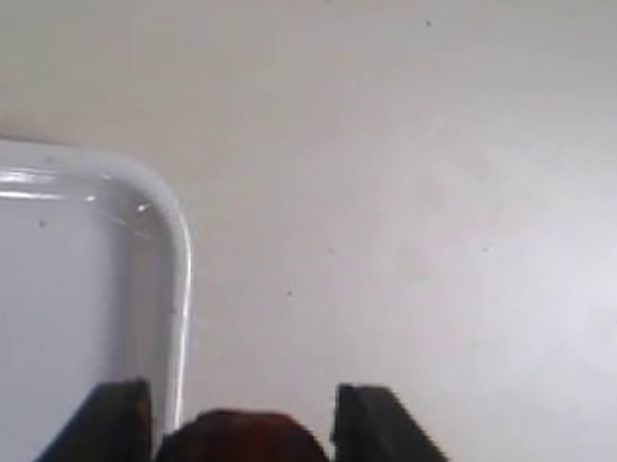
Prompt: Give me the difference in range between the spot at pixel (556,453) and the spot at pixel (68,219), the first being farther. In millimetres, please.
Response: 138 millimetres

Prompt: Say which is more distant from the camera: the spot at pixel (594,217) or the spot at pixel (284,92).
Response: The spot at pixel (594,217)

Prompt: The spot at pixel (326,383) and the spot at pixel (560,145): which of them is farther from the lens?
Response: The spot at pixel (560,145)

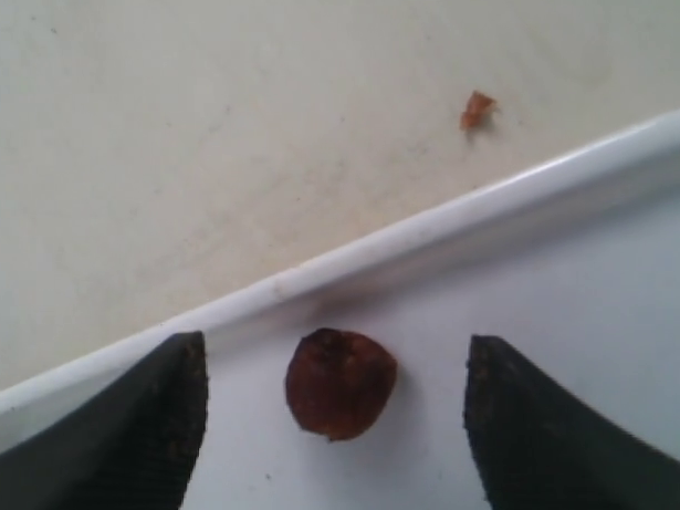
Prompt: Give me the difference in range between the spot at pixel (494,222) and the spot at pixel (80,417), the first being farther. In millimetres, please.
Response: 35 millimetres

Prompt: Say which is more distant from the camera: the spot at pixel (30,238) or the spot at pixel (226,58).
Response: The spot at pixel (30,238)

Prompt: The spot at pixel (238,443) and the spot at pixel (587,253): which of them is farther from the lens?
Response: The spot at pixel (238,443)

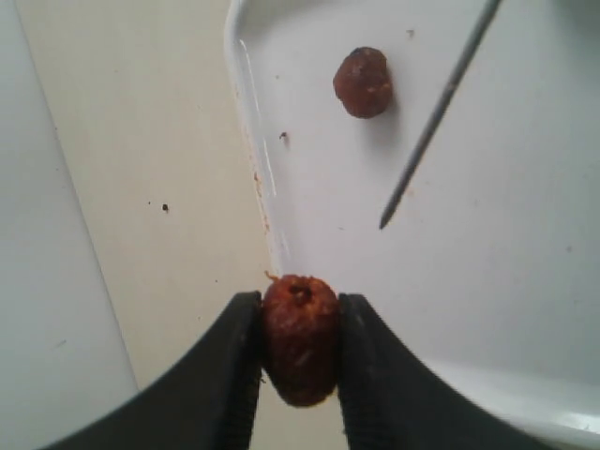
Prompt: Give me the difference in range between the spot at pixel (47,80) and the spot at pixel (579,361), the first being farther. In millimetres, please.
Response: 188 millimetres

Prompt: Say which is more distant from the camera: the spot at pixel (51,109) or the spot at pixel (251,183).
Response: The spot at pixel (51,109)

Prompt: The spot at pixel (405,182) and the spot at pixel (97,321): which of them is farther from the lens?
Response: The spot at pixel (97,321)

